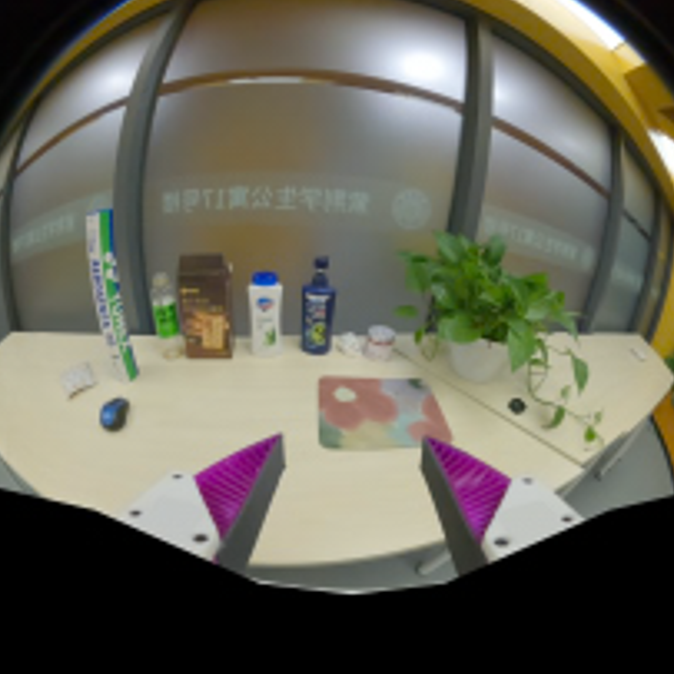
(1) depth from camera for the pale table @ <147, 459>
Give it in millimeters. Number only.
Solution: 385
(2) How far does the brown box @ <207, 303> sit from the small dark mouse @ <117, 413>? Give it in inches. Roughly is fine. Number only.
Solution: 12
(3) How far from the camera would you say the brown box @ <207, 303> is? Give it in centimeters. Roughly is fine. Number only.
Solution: 60
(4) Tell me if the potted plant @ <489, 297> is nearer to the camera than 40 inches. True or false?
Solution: True.
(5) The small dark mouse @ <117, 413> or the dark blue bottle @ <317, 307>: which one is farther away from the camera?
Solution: dark blue bottle
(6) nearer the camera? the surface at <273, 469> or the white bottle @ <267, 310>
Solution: surface at <273, 469>
